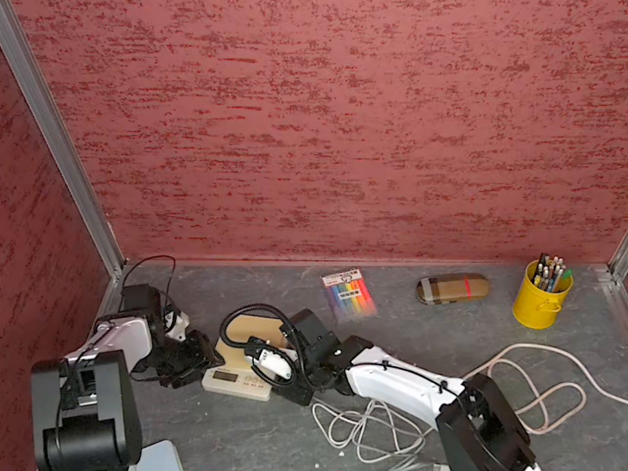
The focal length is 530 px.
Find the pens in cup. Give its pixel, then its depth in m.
(551, 269), 0.986 m
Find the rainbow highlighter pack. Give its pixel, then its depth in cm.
(350, 294), 115.1 cm
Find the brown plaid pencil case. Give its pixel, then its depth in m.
(431, 289), 1.147 m
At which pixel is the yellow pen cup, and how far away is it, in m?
(537, 307), 1.071 m
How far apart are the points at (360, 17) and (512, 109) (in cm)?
32.3
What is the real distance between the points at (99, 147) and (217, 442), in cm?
62.0
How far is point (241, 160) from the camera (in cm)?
104.9
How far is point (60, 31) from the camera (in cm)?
86.6
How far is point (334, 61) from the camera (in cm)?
89.4
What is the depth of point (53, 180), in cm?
102.2
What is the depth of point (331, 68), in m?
0.898
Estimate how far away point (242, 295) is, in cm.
118.8
